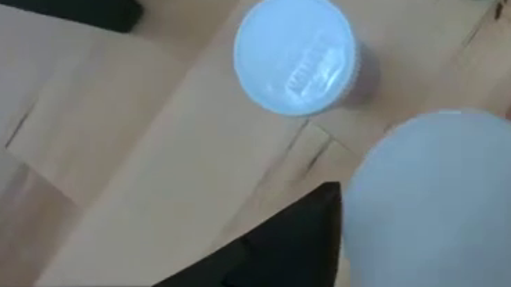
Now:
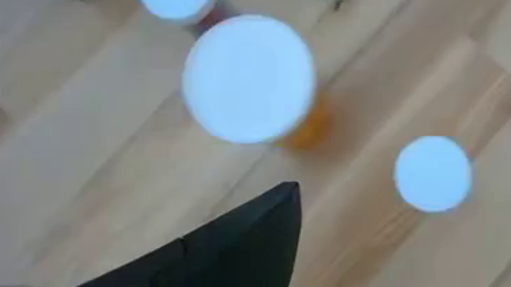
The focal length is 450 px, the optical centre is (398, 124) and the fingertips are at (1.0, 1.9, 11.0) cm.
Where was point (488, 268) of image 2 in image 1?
out of view
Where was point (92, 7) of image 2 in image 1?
[149, 40]
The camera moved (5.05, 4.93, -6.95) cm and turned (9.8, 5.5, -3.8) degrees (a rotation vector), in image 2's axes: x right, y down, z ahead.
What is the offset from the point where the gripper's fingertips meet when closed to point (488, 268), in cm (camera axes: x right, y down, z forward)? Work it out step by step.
In image 1: out of view, so can't triangulate
Depth ≈ 20.8 cm
Right of the camera = (x - centre x) * depth / focal length = (488 - 398) * 20.8 / 450 = 4.2 cm
Down from the camera = (y - centre y) * depth / focal length = (268 - 124) * 20.8 / 450 = 6.7 cm
Offset = (right, down, depth) - fingertips = (4.2, 6.7, 20.8) - (1.0, 1.9, 11.0) = (3.2, 4.8, 9.8) cm
If I closed now, would that point be between the fingertips? no
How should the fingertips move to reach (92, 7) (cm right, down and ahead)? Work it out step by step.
In image 1: (149, 40)
Lens distortion: small
Without the rotation = (149, 40) rotated by (-9.8, -5.5, 3.8) degrees = (99, 97)
Parallax in y = 97 - 7 = 90 px
Pixels from centre = 97 - 124 = -27 px
Depth = (focal length * move down - pixels from centre * move ahead) / parallax = (450 * 4.93 - (-27) * (-6.95)) / 90 = (2218.5 - 187.65) / 90 = 2030.85 / 90 = 22.6 cm
Right of the camera ≈ -15.6 cm
Down from the camera ≈ -5.9 cm
Offset = (right, down, depth) - fingertips = (-15.6, -5.9, 22.6) - (1.0, 1.9, 11.0) = (-16.6, -7.8, 11.6) cm
If I closed now, would that point be between the fingertips? no
